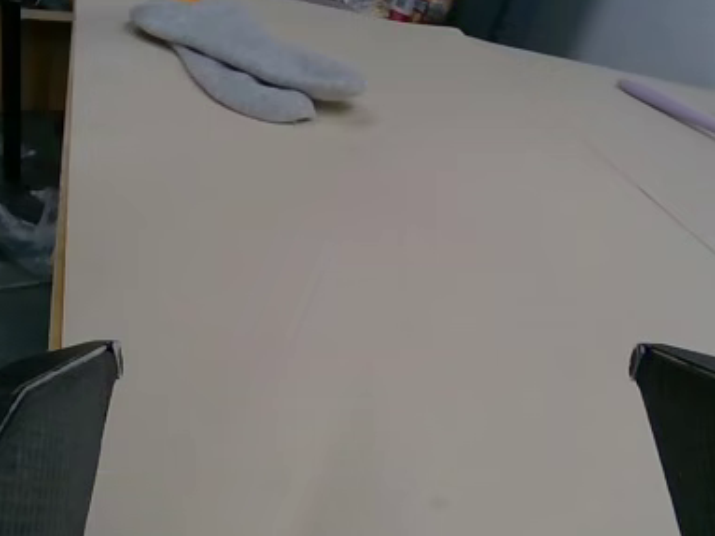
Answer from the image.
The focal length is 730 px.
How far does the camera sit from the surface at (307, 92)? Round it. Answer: 0.49m
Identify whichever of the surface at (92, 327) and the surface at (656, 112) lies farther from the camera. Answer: the surface at (656, 112)
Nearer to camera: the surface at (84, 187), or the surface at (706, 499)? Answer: the surface at (706, 499)
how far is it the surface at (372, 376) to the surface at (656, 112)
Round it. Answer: 0.61m
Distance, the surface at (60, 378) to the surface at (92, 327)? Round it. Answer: 0.18m
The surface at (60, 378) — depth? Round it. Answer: 0.08m
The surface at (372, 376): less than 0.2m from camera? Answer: no
